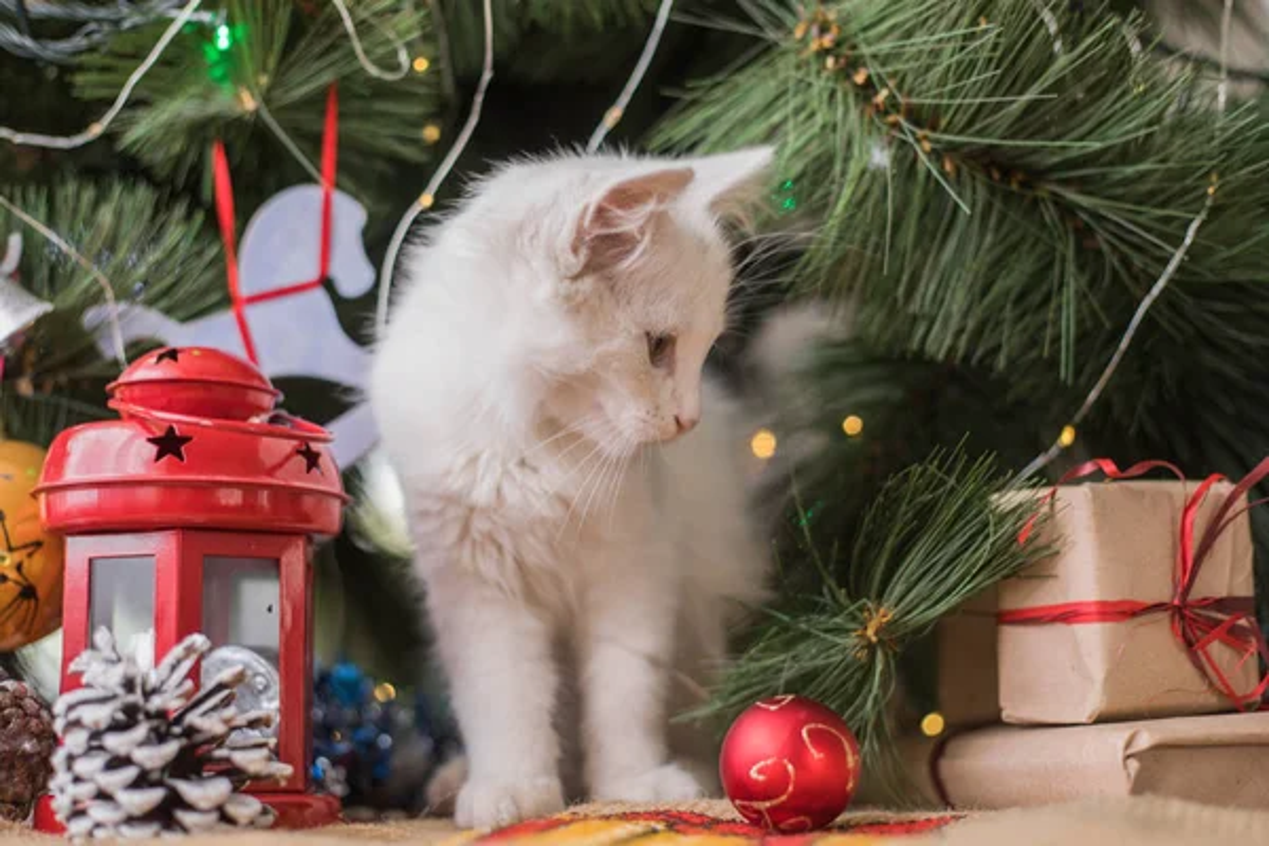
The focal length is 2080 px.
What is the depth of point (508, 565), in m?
0.909
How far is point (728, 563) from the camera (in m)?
0.996
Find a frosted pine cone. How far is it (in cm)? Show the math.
Position in the image: (157, 747)
Edges: (58, 730), (290, 773)
Apparent span = sqrt((290 - 58)**2 + (773 - 730)**2) = 236 px
True span ~ 8.4 cm
Distance from the camera = focal length * true span / apparent span = 2080 * 8.4 / 236 = 74.0 cm
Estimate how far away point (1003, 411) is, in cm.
102.1
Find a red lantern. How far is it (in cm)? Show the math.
Position in the image: (201, 538)
Edges: (138, 364), (307, 825)
Apparent span = sqrt((307 - 138)**2 + (825 - 364)**2) = 491 px
True span ~ 19.0 cm
Distance from the camera = focal length * true span / apparent span = 2080 * 19.0 / 491 = 80.5 cm
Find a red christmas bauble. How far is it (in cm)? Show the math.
Position in the image: (789, 764)
Edges: (726, 739), (853, 792)
Apparent span = sqrt((853 - 726)**2 + (792 - 739)**2) = 138 px
True span ~ 5.0 cm
Distance from the camera = focal length * true span / apparent span = 2080 * 5.0 / 138 = 75.4 cm
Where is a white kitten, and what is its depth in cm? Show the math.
Position in the image: (574, 468)
Edges: (561, 804), (580, 157)
Apparent span = sqrt((580 - 561)**2 + (804 - 157)**2) = 647 px
True span ~ 28.1 cm
Distance from the camera = focal length * true span / apparent span = 2080 * 28.1 / 647 = 90.3 cm
